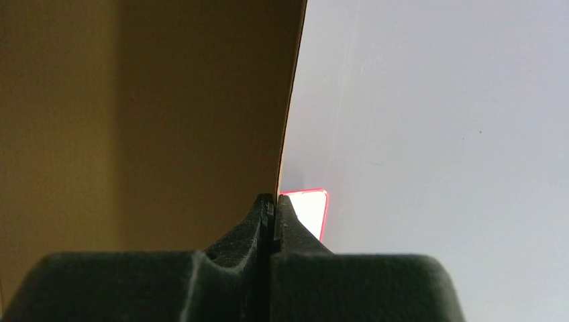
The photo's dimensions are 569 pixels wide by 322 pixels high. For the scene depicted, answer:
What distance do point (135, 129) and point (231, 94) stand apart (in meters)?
0.069

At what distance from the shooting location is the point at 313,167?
0.588 m

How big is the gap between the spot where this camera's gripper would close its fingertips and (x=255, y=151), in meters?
0.036

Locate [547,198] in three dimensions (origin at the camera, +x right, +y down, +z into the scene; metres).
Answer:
(0.465, 0.065, 0.513)

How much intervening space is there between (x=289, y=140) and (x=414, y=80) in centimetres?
25.8

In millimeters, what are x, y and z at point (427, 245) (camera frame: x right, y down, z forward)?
(281, 164, 575)

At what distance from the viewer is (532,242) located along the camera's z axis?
0.531 m

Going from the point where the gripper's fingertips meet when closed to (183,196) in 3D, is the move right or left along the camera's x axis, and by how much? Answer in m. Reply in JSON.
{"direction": "left", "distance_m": 0.062}

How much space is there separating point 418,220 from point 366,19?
394 millimetres

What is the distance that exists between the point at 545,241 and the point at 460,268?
0.499ft

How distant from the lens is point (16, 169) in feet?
0.663

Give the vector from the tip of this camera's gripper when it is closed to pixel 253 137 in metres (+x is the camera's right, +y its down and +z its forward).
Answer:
(-0.014, -0.033, 0.022)

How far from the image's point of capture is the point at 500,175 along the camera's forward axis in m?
0.521

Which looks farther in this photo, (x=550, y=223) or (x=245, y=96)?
(x=550, y=223)

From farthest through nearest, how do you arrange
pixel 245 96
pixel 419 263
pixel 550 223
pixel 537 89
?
pixel 550 223 > pixel 537 89 > pixel 245 96 > pixel 419 263

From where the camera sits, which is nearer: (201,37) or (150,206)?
(201,37)

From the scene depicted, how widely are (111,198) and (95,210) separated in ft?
0.061

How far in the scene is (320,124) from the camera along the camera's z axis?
571 millimetres

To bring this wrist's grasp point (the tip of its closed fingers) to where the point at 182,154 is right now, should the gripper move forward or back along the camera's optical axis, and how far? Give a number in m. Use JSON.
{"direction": "forward", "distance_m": 0.036}

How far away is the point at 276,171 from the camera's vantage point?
0.549ft

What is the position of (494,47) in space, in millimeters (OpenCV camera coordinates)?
(353, -196, 489)

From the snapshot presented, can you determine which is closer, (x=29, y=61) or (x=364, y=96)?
(x=29, y=61)

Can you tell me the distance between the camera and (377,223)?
1.933ft

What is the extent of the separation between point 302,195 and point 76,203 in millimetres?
361

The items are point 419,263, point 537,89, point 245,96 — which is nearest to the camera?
point 419,263

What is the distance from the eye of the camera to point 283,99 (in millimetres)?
160

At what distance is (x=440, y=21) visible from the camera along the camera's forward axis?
502mm
